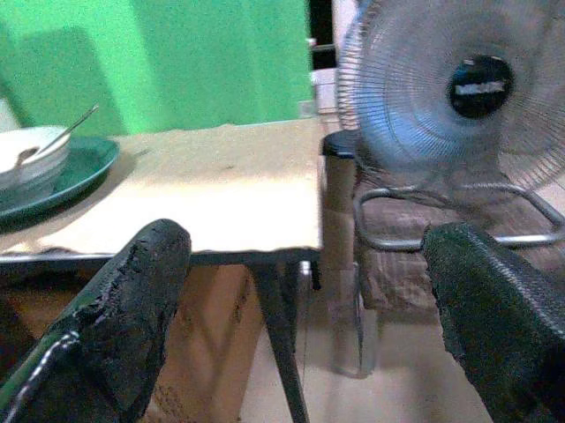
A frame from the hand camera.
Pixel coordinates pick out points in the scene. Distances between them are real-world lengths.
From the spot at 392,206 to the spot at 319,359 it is 450 millimetres.
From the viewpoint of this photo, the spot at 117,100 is 606 millimetres away.
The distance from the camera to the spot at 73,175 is 473 millimetres.
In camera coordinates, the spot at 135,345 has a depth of 68 millimetres.
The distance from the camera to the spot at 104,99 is 609 millimetres.
